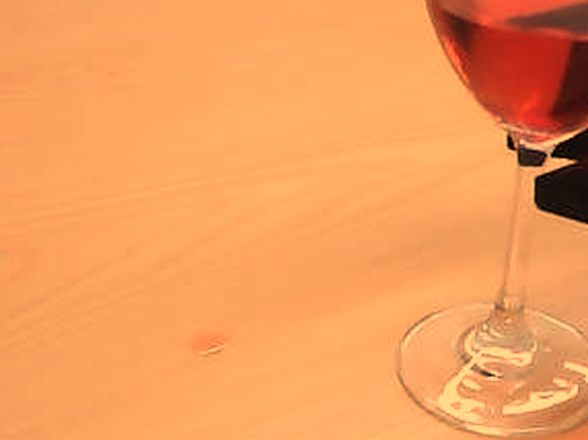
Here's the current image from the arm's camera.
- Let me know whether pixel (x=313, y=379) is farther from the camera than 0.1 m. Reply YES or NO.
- YES
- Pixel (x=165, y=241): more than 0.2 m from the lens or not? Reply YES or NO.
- YES
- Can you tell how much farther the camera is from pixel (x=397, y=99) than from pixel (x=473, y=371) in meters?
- 0.205 m
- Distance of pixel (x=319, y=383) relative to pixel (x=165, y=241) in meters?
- 0.113 m
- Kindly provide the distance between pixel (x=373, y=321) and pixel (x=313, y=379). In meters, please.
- 0.040 m
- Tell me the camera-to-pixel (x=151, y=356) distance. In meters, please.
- 0.337 m
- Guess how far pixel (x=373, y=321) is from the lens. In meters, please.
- 0.353 m
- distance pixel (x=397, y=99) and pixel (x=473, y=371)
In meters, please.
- 0.238 m
